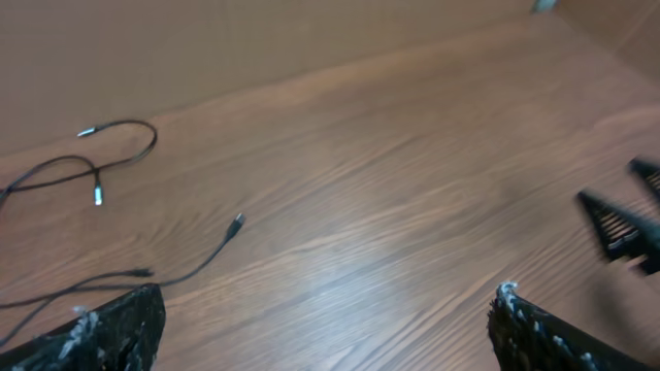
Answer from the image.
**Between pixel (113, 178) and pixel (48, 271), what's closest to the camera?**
pixel (48, 271)

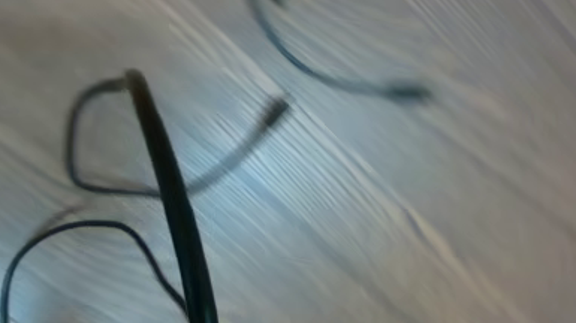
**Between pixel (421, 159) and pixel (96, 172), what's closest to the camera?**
pixel (96, 172)

